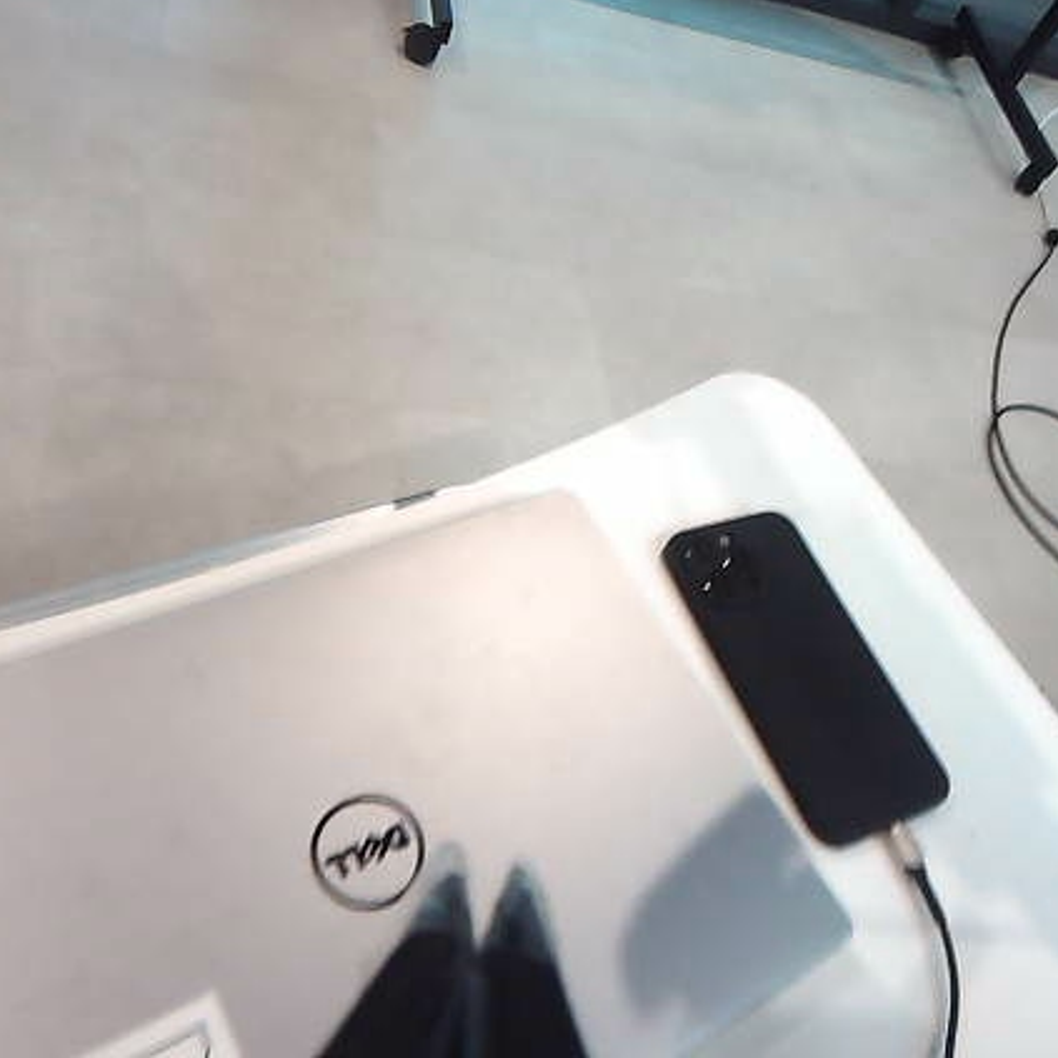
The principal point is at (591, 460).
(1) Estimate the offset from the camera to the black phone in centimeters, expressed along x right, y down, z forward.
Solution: [9.8, 10.0, 53.0]
